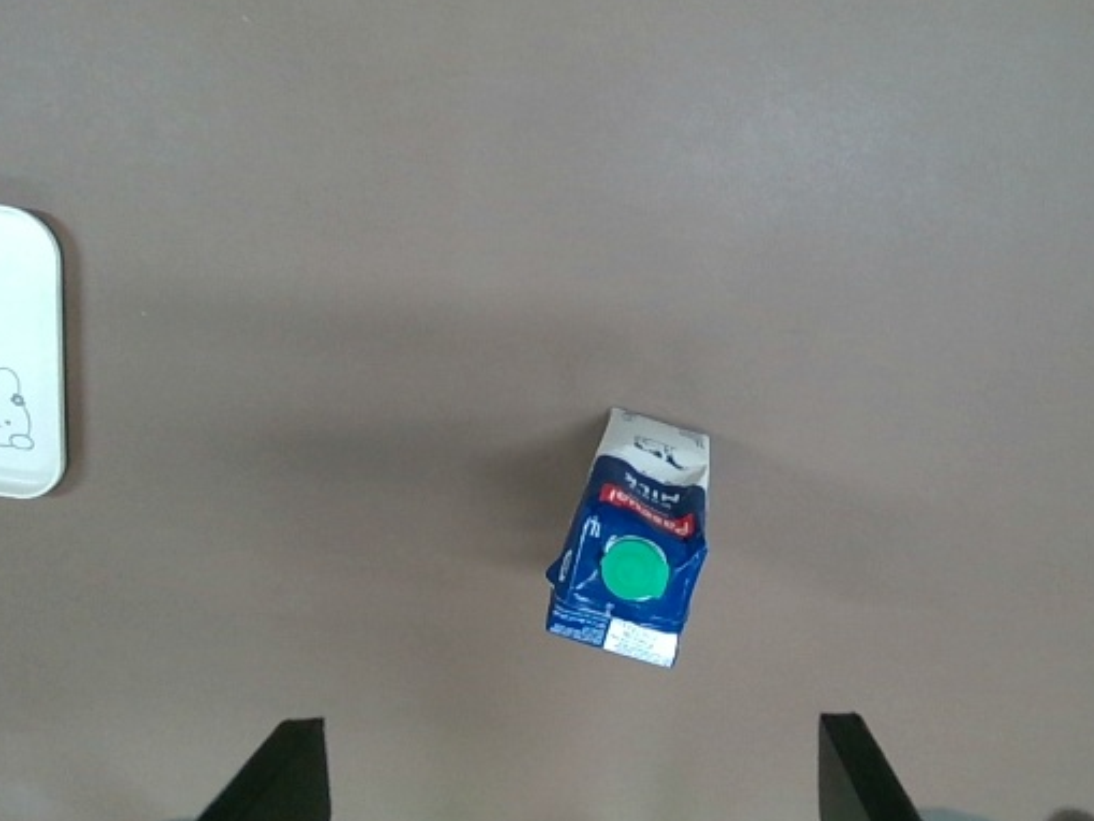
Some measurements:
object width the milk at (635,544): 7.2 centimetres.
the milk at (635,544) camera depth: 42.6 centimetres.
